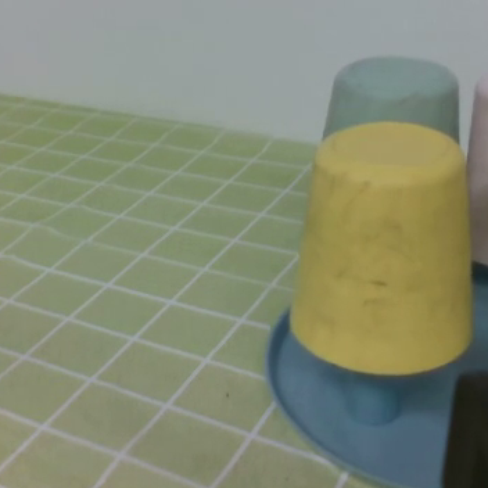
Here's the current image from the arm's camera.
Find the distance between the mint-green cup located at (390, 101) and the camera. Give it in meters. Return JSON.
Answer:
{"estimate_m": 0.378}
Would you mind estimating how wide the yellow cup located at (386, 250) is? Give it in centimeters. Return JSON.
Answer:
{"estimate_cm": 6.6}
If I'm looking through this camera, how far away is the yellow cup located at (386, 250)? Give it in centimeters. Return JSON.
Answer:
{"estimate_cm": 32.5}
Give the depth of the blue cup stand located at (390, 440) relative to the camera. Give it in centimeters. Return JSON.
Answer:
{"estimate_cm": 38.3}
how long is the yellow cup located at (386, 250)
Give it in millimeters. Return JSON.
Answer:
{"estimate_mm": 102}
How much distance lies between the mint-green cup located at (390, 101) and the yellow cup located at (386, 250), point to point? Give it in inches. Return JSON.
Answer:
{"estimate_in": 3.3}
